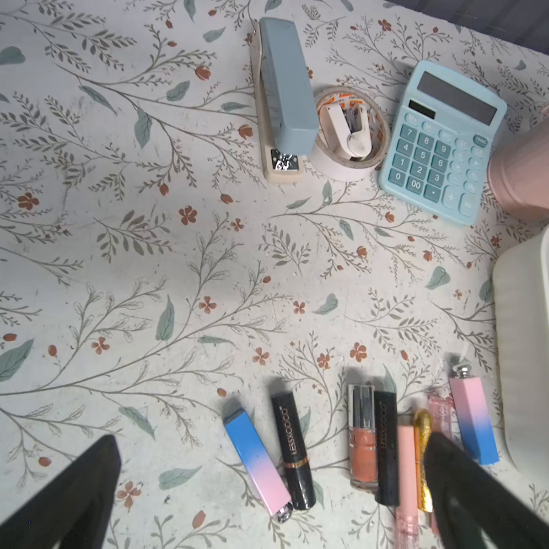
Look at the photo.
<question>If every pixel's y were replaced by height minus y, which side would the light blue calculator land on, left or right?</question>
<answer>Right</answer>
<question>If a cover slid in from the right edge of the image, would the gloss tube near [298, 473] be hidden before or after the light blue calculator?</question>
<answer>After</answer>
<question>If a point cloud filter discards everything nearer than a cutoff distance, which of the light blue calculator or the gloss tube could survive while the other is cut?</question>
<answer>The light blue calculator</answer>
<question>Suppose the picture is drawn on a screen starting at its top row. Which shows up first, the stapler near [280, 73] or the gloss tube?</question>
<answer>The stapler</answer>
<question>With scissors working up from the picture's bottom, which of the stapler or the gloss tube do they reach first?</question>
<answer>The gloss tube</answer>
